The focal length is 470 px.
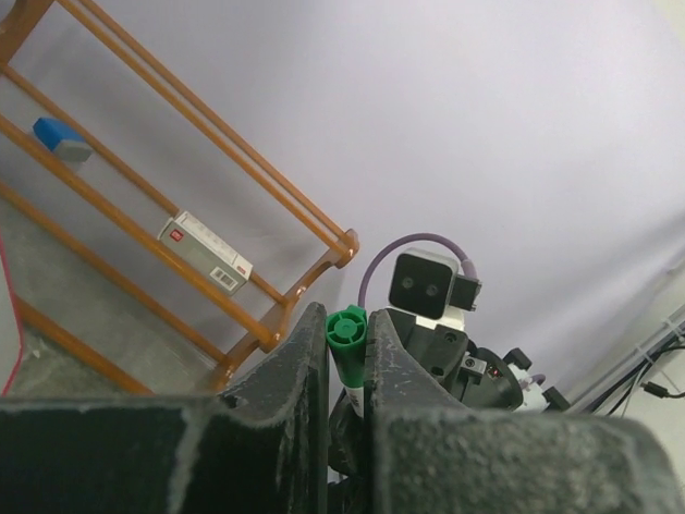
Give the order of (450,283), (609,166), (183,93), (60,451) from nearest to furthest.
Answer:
1. (60,451)
2. (450,283)
3. (183,93)
4. (609,166)

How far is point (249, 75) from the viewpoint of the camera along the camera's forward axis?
2.247 feet

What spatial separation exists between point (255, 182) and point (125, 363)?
307 millimetres

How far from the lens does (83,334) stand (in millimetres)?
589

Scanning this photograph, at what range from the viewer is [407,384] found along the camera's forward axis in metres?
0.09

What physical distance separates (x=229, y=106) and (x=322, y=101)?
0.14m

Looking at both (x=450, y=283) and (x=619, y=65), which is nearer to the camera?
(x=450, y=283)

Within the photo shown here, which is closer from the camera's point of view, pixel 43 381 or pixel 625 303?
pixel 43 381

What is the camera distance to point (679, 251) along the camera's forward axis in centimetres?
72.4

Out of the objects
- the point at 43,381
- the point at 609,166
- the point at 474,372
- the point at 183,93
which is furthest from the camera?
the point at 609,166

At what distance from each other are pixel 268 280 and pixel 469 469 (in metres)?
0.73

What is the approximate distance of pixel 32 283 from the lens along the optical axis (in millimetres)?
594

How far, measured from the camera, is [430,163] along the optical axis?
2.295ft

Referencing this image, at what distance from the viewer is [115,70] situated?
69.4 centimetres

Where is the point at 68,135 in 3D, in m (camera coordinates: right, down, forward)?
(-0.314, -0.139, 0.557)

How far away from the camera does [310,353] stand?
0.335 ft

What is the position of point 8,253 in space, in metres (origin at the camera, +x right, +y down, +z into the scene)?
(-0.411, -0.004, 0.601)

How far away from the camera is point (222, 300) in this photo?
57.1cm

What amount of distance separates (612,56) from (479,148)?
23.3 centimetres

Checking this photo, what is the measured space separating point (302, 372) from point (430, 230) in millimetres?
648

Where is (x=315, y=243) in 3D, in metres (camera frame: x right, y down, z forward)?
(-0.041, -0.021, 0.741)

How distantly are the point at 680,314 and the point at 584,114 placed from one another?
0.34 metres
